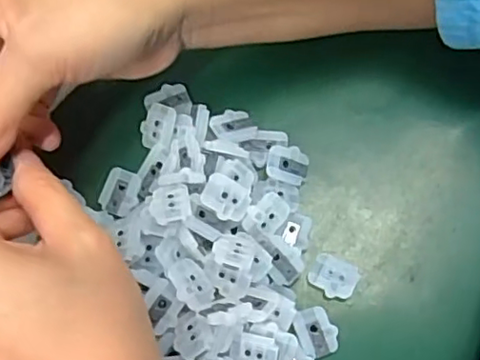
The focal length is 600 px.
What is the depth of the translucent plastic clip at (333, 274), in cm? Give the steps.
Edges: (310, 267), (355, 289)
Physical span ~ 2.3 cm
Apparent span = sqrt((355 - 310)**2 + (289 - 267)**2) = 50 px
Distance from the camera = focal length * physical span / apparent span = 600 * 2.3 / 50 = 27.6 cm
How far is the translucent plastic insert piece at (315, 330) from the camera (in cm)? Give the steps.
Edges: (304, 309), (328, 355)
Physical span ~ 2.3 cm
Apparent span = sqrt((328 - 304)**2 + (355 - 309)**2) = 52 px
Distance from the camera = focal length * physical span / apparent span = 600 * 2.3 / 52 = 26.5 cm
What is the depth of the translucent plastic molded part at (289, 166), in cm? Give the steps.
Edges: (265, 166), (308, 166)
Physical span ~ 2.0 cm
Apparent span = 308 - 265 = 43 px
Distance from the camera = focal length * physical span / apparent span = 600 * 2.0 / 43 = 27.9 cm
